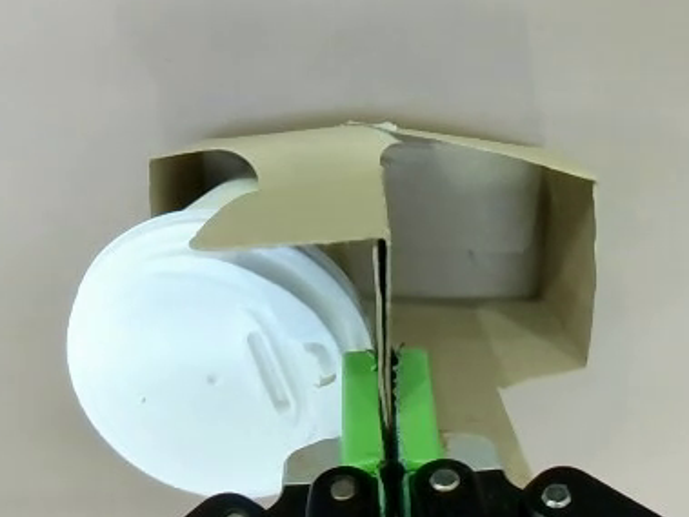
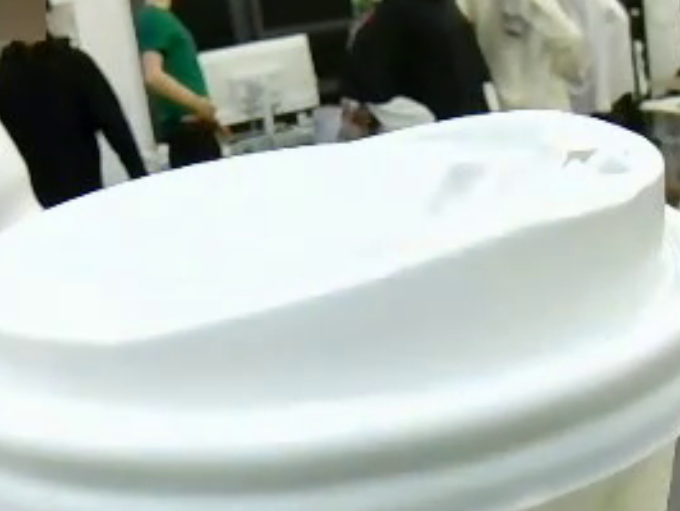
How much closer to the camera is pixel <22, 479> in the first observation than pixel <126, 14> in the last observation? 600.7 centimeters
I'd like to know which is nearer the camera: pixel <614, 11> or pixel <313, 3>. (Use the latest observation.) pixel <614, 11>
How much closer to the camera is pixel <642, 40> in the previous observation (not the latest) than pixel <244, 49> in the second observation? 465.7 centimeters
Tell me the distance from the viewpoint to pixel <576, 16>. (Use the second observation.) 441.5 centimeters
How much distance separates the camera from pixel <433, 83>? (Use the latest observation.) 307.8 centimeters
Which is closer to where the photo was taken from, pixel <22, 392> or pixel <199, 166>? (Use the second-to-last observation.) pixel <199, 166>
